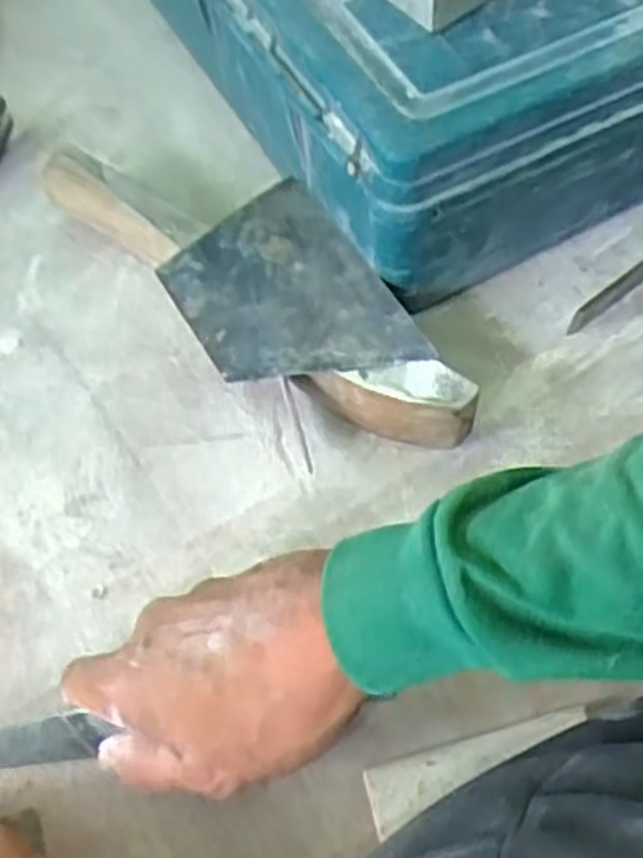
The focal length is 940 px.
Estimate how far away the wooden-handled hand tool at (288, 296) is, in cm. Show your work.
Opposite edges: (54, 152), (467, 435)
Actual span parallel to the image plane ≈ 26.4 cm
Apparent span = √((467 - 54)² + (435 - 152)²) = 501 px
Depth = focal length × actual span / apparent span = 940 × 26.4 / 501 = 49.5 cm
